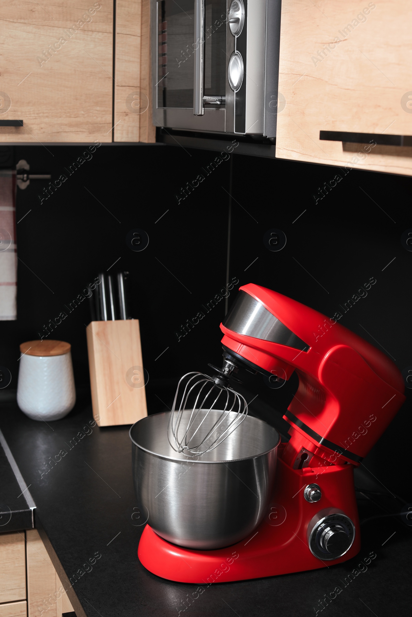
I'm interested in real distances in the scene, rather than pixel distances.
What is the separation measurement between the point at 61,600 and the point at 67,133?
91 cm

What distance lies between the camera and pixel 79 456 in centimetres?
139

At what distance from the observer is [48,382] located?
59.7 inches

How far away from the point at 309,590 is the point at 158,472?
305 mm

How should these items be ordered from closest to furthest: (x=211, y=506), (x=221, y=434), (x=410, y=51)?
(x=410, y=51), (x=211, y=506), (x=221, y=434)

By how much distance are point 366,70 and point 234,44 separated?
0.92 feet

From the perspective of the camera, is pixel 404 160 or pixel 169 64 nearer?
pixel 404 160

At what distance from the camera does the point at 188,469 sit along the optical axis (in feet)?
2.82

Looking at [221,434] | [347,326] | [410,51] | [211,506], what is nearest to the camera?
[410,51]

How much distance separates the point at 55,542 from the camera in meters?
1.05

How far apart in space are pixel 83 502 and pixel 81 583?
260 mm

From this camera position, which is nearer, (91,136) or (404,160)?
(404,160)

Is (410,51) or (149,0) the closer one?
(410,51)

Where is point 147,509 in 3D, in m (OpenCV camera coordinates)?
(-0.09, 0.30, 0.92)

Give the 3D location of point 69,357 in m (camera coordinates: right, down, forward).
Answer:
(-0.35, 0.12, 1.55)

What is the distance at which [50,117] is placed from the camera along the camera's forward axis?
122 cm

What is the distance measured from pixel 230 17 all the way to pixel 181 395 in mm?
1092

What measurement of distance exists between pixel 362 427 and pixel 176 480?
0.30 metres

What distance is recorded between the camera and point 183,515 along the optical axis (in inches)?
34.8

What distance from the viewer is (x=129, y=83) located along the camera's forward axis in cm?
128

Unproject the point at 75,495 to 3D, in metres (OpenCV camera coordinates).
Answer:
(-0.26, 0.37, 1.22)

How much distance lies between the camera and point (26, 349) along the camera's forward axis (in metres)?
1.55

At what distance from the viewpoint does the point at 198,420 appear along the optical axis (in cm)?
108
